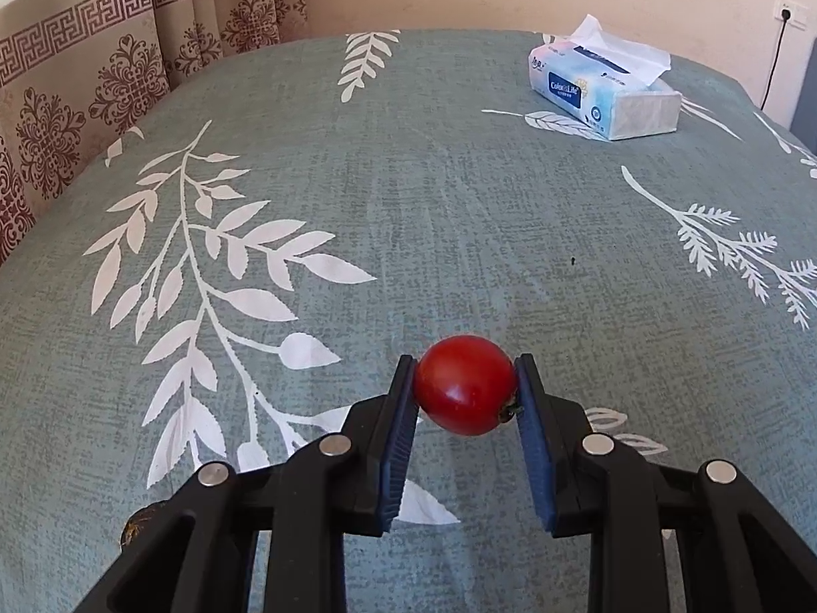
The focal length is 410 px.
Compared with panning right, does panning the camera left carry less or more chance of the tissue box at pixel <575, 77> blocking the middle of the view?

less

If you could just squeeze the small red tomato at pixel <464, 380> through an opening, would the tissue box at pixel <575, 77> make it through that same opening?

no

